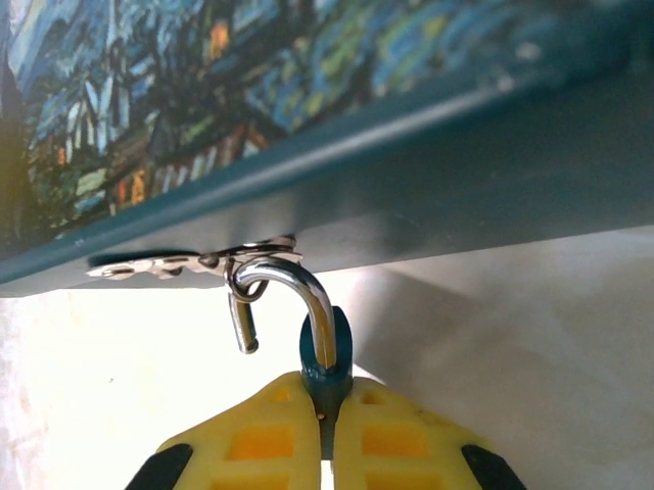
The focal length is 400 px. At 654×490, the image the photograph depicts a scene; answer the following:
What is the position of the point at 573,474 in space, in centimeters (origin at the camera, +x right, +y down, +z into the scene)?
(4.9, 4.5, 8.0)

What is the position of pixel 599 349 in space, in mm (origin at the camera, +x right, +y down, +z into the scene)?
(54, 20, 79)

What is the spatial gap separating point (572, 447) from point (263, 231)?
0.075 m

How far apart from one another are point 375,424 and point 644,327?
0.054 meters

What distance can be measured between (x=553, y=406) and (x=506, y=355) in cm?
1.3

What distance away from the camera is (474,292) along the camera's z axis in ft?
0.311

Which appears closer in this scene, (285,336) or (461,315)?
(461,315)

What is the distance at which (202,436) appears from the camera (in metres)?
0.067

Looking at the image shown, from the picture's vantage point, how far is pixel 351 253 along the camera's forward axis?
0.092 m

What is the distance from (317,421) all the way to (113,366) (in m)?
0.172

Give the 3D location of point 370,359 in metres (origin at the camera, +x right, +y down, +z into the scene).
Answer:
(0.012, 0.031, 0.111)

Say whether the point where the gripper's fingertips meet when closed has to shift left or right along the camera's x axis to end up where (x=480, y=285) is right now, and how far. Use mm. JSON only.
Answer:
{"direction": "right", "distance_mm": 35}

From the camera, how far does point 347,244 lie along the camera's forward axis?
82 mm

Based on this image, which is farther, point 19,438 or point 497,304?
point 19,438

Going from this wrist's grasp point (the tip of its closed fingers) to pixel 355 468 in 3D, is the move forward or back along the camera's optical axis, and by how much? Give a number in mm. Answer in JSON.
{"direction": "back", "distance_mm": 35}

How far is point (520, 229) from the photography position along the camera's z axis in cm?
7.6

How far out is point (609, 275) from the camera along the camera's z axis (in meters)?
0.079

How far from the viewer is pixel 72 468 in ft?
0.734

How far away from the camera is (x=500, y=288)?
91mm

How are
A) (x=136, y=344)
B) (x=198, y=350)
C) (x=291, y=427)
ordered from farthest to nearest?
(x=136, y=344) > (x=198, y=350) > (x=291, y=427)

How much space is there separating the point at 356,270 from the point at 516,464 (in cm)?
6.0

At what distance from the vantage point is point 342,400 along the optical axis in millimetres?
81

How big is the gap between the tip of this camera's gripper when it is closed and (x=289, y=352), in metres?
0.039

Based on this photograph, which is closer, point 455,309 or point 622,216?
point 622,216

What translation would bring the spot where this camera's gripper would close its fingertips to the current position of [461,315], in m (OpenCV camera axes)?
(0.032, -0.019, 0.003)

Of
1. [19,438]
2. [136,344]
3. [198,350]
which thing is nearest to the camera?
[198,350]

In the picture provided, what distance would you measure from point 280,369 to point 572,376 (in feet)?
0.275
